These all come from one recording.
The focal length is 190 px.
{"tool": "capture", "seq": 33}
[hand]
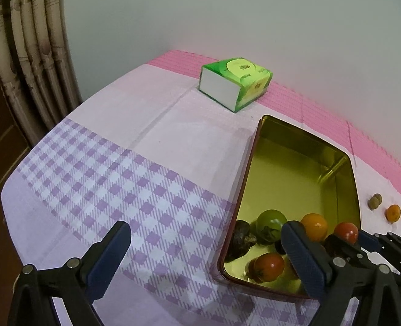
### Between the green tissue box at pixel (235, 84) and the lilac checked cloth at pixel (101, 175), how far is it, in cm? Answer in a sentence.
A string stretched from the lilac checked cloth at pixel (101, 175) to the green tissue box at pixel (235, 84) would measure 26 cm.

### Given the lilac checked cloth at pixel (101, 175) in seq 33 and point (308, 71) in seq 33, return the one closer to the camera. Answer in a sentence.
Weighing the lilac checked cloth at pixel (101, 175) in seq 33 against point (308, 71) in seq 33 for camera distance, the nearer is the lilac checked cloth at pixel (101, 175) in seq 33.

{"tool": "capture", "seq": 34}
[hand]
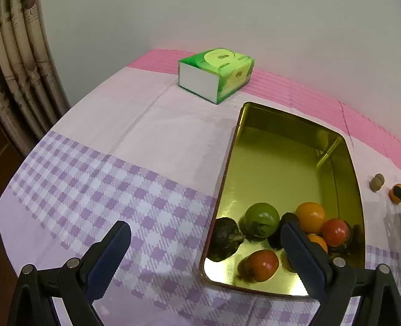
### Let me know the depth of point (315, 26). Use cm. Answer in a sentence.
From the viewpoint of this photo, point (315, 26) is 29 cm away.

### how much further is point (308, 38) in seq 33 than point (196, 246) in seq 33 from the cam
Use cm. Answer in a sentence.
Seen from the camera, point (308, 38) in seq 33 lies further off than point (196, 246) in seq 33 by about 14 cm.

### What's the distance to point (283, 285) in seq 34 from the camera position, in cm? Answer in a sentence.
Point (283, 285) in seq 34 is at a depth of 16 cm.

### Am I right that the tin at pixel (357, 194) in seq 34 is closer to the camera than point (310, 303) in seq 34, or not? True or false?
False.

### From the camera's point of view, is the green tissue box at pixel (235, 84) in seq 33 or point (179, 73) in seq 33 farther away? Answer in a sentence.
Of point (179, 73) in seq 33 and the green tissue box at pixel (235, 84) in seq 33, the one with the larger depth is point (179, 73) in seq 33.

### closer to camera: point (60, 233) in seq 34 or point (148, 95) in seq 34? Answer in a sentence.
Looking at point (60, 233) in seq 34 and point (148, 95) in seq 34, the camera sits closer to point (60, 233) in seq 34.

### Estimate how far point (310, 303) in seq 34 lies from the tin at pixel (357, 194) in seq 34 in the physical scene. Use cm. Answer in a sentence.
The distance from the tin at pixel (357, 194) in seq 34 to point (310, 303) in seq 34 is 15 cm.

